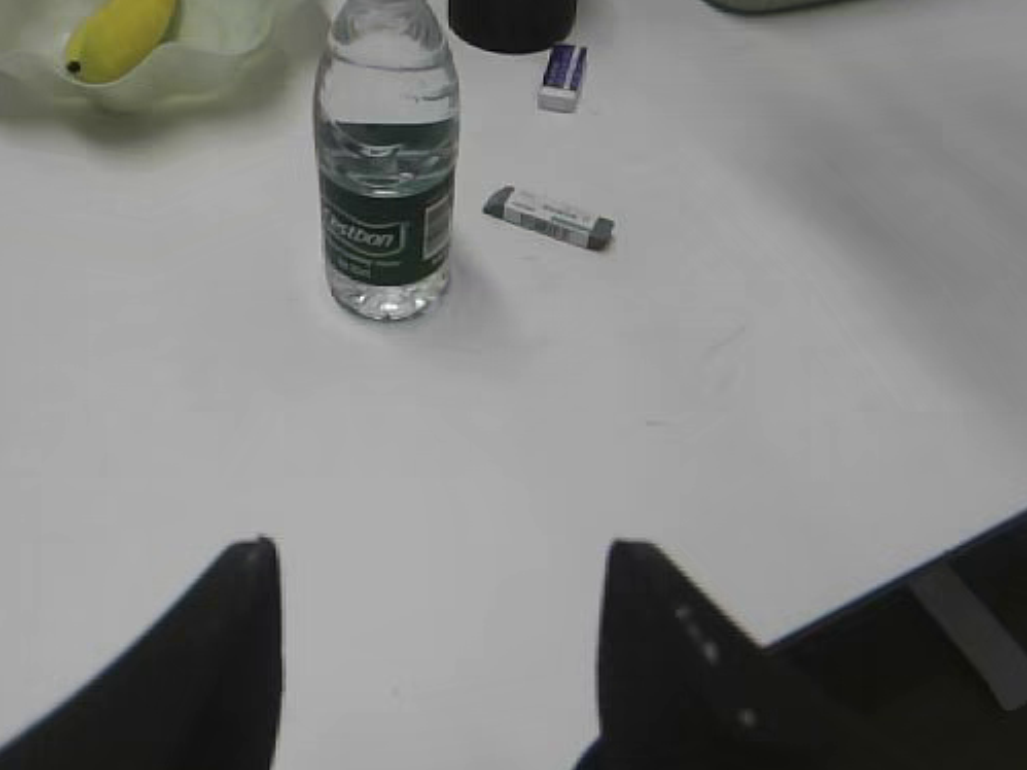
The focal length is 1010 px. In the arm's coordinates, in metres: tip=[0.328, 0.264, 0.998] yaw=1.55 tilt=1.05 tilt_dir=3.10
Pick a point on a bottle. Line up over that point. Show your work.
Bottle: pixel (385, 132)
Going straight down, the gripper lands: below the image
Error right in the image ≈ -0.010 m
Error up in the image ≈ 0.246 m
Image right, in the arm's axes = (cos(yaw), sin(yaw)) = (cos(1.55), sin(1.55)) = (0.021, 1.000)
Image up, in the arm's axes = (-sin(yaw), cos(yaw)) = (-1.000, 0.021)
Move = error right × image right + error up × image up = -0.010 × (0.021, 1.000) + 0.246 × (-1.000, 0.021) = (-0.246, -0.005) m
Goal = tip + move = (0.328, 0.264) + (-0.246, -0.005) = (0.082, 0.259) m
Length of the move = √((-0.246)² + (-0.005)²) = 0.246 m
Already lined up (within 0.02 m)? 0.246 ≥ 0.02, so no
